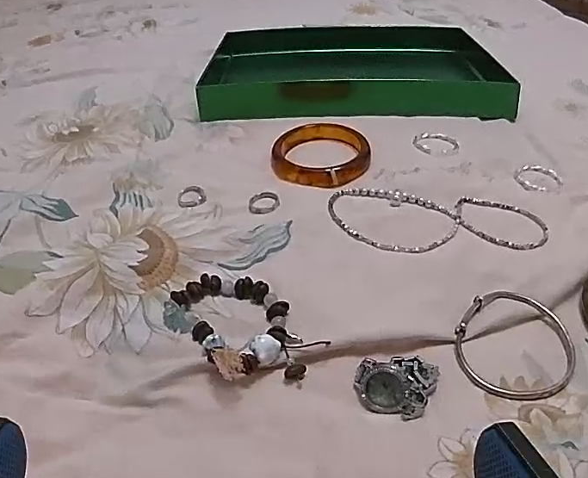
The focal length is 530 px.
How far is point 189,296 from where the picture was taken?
0.285 m

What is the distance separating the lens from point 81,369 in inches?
9.76

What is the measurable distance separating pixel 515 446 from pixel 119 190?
0.344m

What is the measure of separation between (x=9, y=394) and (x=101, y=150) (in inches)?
10.16

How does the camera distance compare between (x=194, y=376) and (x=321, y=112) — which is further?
(x=321, y=112)

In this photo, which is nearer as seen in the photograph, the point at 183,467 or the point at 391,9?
the point at 183,467

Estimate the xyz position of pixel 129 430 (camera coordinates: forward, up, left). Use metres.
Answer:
(0.223, -0.087, 0.074)

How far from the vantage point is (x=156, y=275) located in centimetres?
29.9

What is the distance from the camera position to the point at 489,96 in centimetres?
45.3

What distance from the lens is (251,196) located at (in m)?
0.369

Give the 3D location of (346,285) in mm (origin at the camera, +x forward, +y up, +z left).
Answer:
(295, -26, -29)

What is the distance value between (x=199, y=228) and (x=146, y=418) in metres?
0.141

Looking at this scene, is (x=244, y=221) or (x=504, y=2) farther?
(x=504, y=2)

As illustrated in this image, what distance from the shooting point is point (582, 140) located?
1.405ft

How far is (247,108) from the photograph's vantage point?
18.43 inches

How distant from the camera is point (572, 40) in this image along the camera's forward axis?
0.720 meters

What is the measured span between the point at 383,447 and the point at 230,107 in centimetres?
34.1

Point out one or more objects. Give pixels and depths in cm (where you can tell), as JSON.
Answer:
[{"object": "empty green tray", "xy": [359, 104], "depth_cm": 46.4}, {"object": "beaded bracelet", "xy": [234, 321]}, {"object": "thin silver bangle", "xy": [516, 344]}, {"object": "amber bangle", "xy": [320, 154]}, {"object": "small watch", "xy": [393, 385], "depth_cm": 24.2}]
